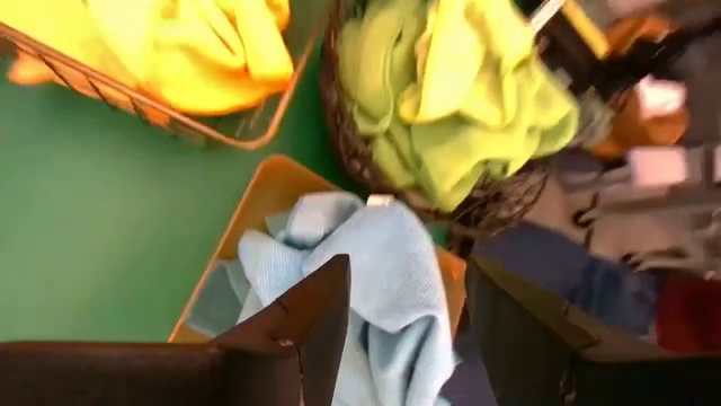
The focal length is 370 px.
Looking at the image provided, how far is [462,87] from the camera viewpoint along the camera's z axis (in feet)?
0.97

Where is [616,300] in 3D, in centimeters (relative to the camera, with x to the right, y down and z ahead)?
(47.3, 17.5, 67.5)

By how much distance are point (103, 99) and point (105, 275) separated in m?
0.14

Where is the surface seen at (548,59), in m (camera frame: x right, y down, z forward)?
(0.359, -0.287, 0.704)

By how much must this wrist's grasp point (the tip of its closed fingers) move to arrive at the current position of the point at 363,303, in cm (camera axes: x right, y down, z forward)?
(-1.0, 4.7, 13.8)

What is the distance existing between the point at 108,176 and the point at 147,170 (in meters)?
0.03

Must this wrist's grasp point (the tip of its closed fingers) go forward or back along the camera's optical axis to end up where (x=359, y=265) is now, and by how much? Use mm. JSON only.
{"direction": "forward", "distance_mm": 147}

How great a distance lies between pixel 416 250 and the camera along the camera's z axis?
0.839 feet

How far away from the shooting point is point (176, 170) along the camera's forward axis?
12.74 inches

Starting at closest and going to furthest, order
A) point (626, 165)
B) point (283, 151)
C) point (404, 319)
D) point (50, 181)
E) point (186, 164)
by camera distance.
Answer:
point (404, 319)
point (50, 181)
point (186, 164)
point (283, 151)
point (626, 165)

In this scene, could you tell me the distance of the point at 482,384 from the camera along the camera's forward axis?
0.63 m

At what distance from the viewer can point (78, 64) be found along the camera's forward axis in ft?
0.70

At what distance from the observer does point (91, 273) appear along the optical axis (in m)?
0.28

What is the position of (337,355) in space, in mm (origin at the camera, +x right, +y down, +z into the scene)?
(-6, 35, 86)

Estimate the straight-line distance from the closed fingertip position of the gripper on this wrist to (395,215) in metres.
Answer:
0.16

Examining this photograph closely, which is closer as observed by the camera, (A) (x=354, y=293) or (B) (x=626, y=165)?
(A) (x=354, y=293)

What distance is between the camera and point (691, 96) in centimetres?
103.8

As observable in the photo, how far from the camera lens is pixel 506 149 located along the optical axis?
0.32 m

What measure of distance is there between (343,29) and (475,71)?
0.14 metres

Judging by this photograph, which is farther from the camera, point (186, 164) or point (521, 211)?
point (521, 211)

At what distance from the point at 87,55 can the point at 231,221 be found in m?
0.16

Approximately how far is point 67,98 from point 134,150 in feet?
0.20

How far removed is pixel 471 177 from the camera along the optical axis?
1.115 feet

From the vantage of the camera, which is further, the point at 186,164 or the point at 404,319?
the point at 186,164

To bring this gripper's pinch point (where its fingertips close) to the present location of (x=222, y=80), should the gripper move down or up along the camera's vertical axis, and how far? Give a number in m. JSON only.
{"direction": "up", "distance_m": 0.109}

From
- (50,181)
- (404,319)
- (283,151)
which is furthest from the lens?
(283,151)

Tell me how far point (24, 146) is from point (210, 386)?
1.121 ft
